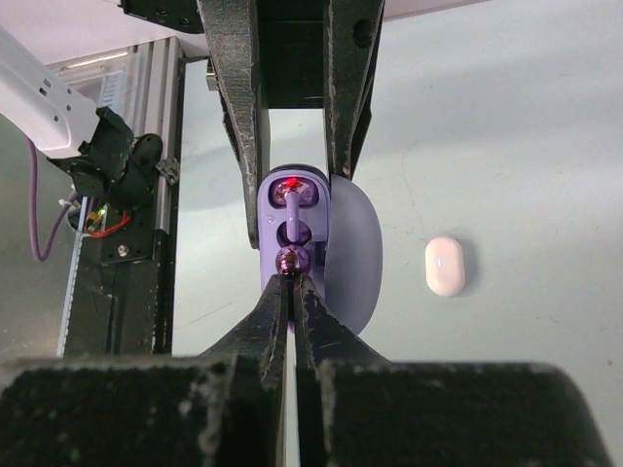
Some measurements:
<question>Which sits further from the lens, pixel <120, 429> or pixel <604, 144>?</question>
<answer>pixel <604, 144></answer>
<question>Tell me the distance from the camera to pixel <336, 347>. [inches] Just the number.</question>
<answer>3.3</answer>
<question>Which object lies further away from the lens, pixel <133, 385> or pixel <371, 40>?</question>
<answer>pixel <371, 40></answer>
<question>Could you estimate how far pixel <473, 118> is from the camera (inches)? Just the number.</question>
<answer>21.8</answer>
<question>How far apart, point to point, are pixel <473, 118> and pixel <371, 40> (inches)? Just the number.</question>
<answer>17.9</answer>
<question>What's the depth of pixel <498, 171> in this frame (inches)? Just the number.</question>
<answer>20.4</answer>
